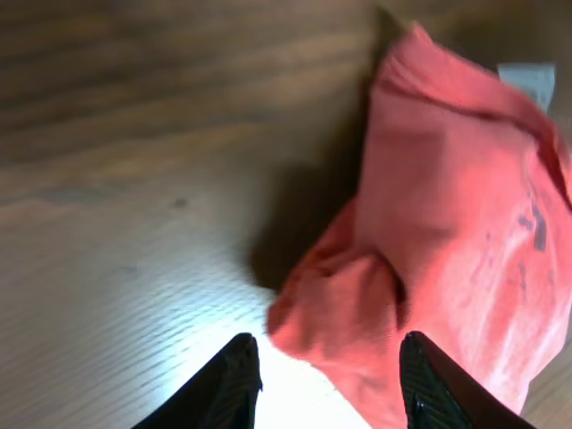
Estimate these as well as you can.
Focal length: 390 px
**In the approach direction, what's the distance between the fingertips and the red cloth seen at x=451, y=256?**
~6.4 cm

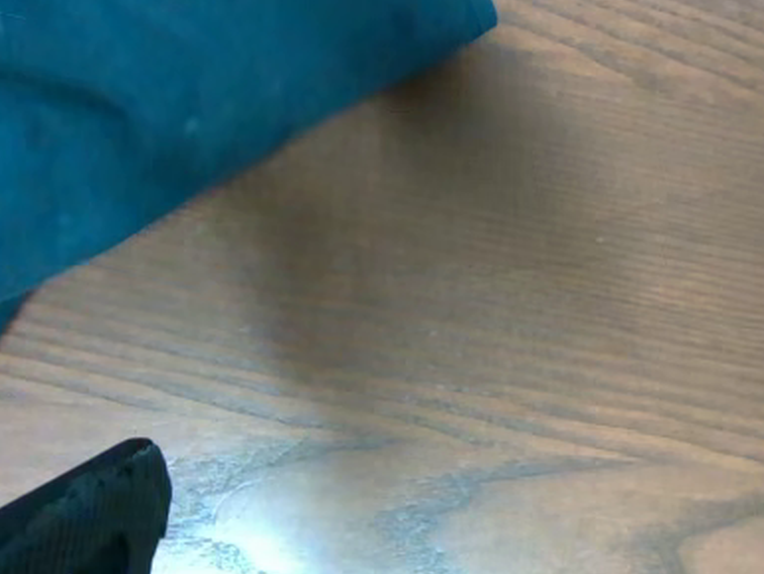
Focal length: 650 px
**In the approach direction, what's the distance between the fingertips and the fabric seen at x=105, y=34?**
~13.9 cm

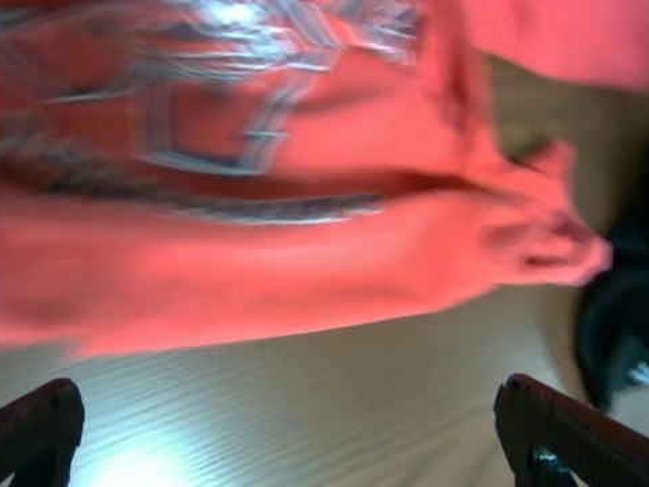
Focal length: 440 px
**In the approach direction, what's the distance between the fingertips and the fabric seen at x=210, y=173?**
~14.4 cm

